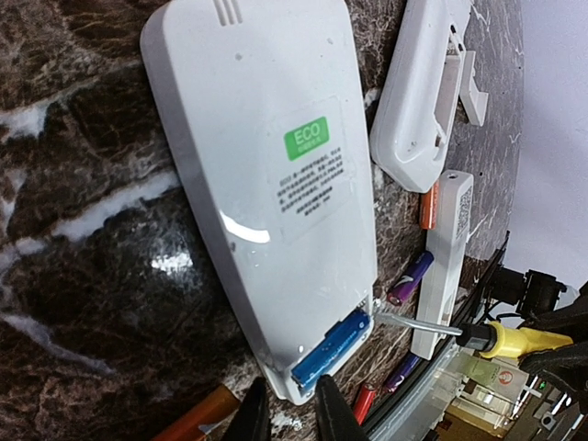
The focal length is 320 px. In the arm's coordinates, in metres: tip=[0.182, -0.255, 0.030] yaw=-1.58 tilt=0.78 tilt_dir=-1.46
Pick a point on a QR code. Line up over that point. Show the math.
QR code: pixel (466, 197)
Where the gripper would land: (255, 360)
Error right in the image ~ 0.148 m
Error up in the image ~ 0.036 m
Image right, in the arm's axes = (cos(yaw), sin(yaw)) = (cos(-1.58), sin(-1.58)) = (-0.009, -1.000)
Image up, in the arm's axes = (-sin(yaw), cos(yaw)) = (1.000, -0.009)
Move = error right * image right + error up * image up = 0.148 * (-0.009, -1.000) + 0.036 * (1.000, -0.009) = (0.035, -0.148) m
Goal = tip + move = (0.182, -0.255) + (0.035, -0.148) = (0.217, -0.403) m
Distance to move = sqrt(0.035**2 + (-0.148)**2) = 0.152 m
Lined up before the move (within 0.02 m)? 0.152 >= 0.02, so no
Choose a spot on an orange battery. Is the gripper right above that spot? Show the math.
Orange battery: pixel (425, 207)
Where the gripper would land: (255, 360)
Error right in the image ~ 0.119 m
Error up in the image ~ 0.033 m
Image right, in the arm's axes = (cos(yaw), sin(yaw)) = (cos(-1.58), sin(-1.58)) = (-0.009, -1.000)
Image up, in the arm's axes = (-sin(yaw), cos(yaw)) = (1.000, -0.009)
Move = error right * image right + error up * image up = 0.119 * (-0.009, -1.000) + 0.033 * (1.000, -0.009) = (0.032, -0.119) m
Goal = tip + move = (0.182, -0.255) + (0.032, -0.119) = (0.214, -0.374) m
Distance to move = sqrt(0.032**2 + (-0.119)**2) = 0.123 m
Lined up (within 0.02 m)? 0.123 >= 0.02, so no
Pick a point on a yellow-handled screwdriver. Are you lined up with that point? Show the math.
Yellow-handled screwdriver: pixel (494, 340)
Where the gripper would land: (255, 360)
Error right in the image ~ 0.090 m
Error up in the image ~ -0.015 m, ignoring height (the point only appears above the landing spot because of the viewpoint)
Image right, in the arm's axes = (cos(yaw), sin(yaw)) = (cos(-1.58), sin(-1.58)) = (-0.009, -1.000)
Image up, in the arm's axes = (-sin(yaw), cos(yaw)) = (1.000, -0.009)
Move = error right * image right + error up * image up = 0.090 * (-0.009, -1.000) + (-0.015) * (1.000, -0.009) = (-0.016, -0.090) m
Goal = tip + move = (0.182, -0.255) + (-0.016, -0.090) = (0.166, -0.345) m
Distance to move = sqrt((-0.016)**2 + (-0.090)**2) = 0.091 m
Lined up (within 0.02 m)? 0.091 >= 0.02, so no
